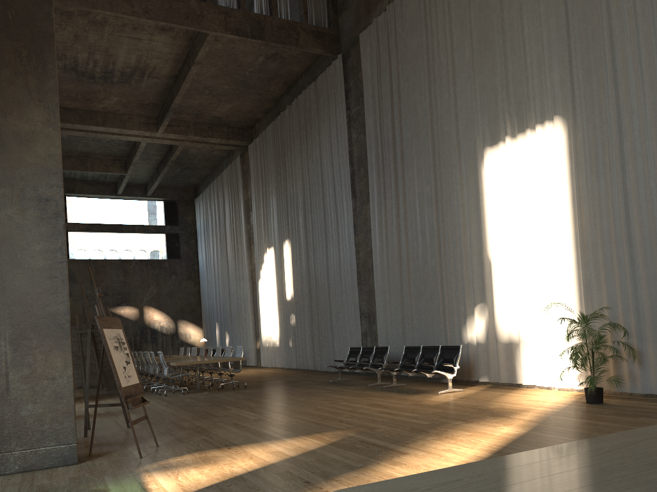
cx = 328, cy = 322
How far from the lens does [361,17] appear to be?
14.4 metres

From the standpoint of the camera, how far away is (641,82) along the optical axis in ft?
25.4

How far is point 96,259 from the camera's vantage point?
28075 millimetres

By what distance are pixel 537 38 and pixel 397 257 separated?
17.4 ft

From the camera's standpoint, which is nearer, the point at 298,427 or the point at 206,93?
the point at 298,427

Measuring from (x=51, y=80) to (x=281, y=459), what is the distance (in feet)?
15.1

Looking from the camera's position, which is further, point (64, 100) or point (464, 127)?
point (64, 100)

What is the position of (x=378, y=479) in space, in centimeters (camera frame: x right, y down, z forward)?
(40, 127, 453)

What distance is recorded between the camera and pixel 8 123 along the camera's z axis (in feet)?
18.7

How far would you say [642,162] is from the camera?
7.79 m

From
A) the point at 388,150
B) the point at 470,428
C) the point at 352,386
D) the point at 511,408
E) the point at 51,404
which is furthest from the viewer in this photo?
the point at 388,150

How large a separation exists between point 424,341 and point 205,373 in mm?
10596

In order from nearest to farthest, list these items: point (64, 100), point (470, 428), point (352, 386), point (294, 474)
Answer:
point (294, 474)
point (470, 428)
point (352, 386)
point (64, 100)

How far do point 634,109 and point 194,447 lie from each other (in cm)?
741

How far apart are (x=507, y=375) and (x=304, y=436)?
5.07 meters

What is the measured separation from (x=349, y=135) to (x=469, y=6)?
5.14 m

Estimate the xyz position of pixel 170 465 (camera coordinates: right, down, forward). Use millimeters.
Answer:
(-1551, 1408, 5531)

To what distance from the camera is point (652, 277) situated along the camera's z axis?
7.74 m

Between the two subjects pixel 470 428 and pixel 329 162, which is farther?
pixel 329 162

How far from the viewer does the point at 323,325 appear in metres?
16.8

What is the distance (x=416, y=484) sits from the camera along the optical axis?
3113mm

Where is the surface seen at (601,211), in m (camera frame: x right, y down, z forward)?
(4.04, -1.64, 8.34)

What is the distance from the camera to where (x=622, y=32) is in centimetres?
794
